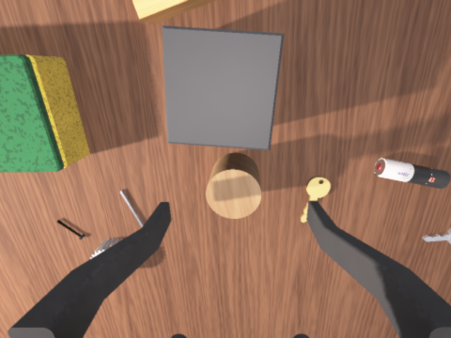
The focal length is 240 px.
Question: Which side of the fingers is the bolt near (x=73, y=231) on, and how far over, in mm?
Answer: 153 mm to the left.

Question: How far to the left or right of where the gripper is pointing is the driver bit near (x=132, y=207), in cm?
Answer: 9 cm to the left.

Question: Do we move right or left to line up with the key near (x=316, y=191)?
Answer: Right.

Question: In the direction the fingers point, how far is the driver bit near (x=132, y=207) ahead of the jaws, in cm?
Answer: Approximately 5 cm.

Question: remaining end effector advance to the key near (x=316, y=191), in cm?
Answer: Approximately 4 cm.

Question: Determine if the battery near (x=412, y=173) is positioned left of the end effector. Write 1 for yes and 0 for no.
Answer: 0

